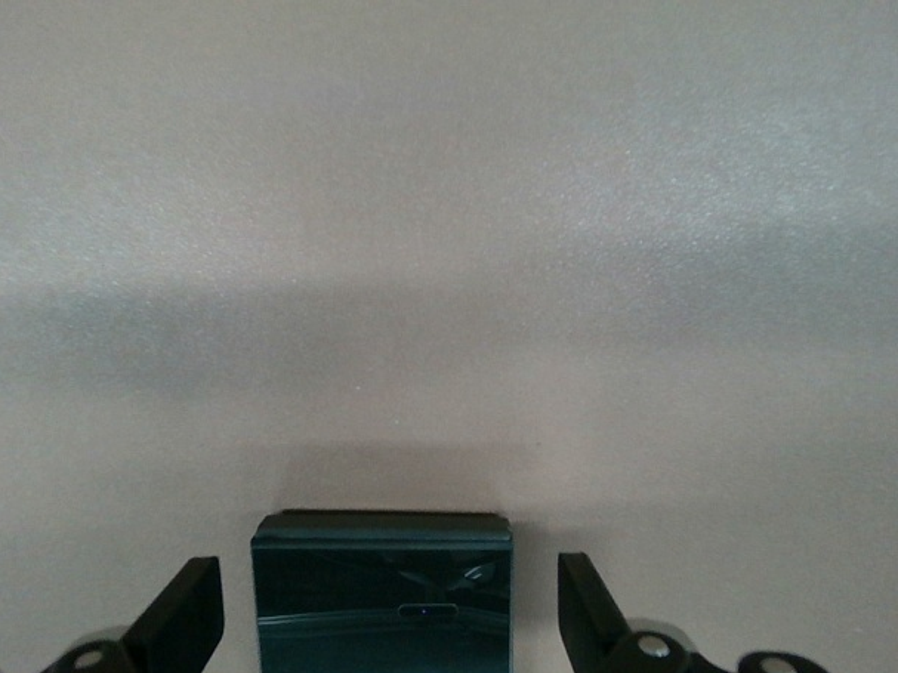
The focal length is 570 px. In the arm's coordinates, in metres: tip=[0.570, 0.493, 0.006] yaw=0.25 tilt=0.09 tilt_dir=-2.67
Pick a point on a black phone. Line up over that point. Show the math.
Black phone: at (382, 605)
Spot straight below the gripper: (390, 565)
Gap right in the image ≈ 0.000 m
Gap up in the image ≈ -0.004 m
Image right, in the arm's axes = (cos(yaw), sin(yaw)) = (cos(0.25), sin(0.25)) = (0.969, 0.247)
Image up, in the arm's axes = (-sin(yaw), cos(yaw)) = (-0.247, 0.969)
Move = gap right * image right + gap up * image up = 0.000 * (0.969, 0.247) + (-0.004) * (-0.247, 0.969) = (0.001, -0.004) m
Goal = tip + move = (0.570, 0.493) + (0.001, -0.004) = (0.571, 0.489) m
Length of the move = sqrt(0.001^2 + (-0.004)^2) = 0.004 m
Lined up to begin with (within 0.02 m)? 0.004 < 0.02, so yes
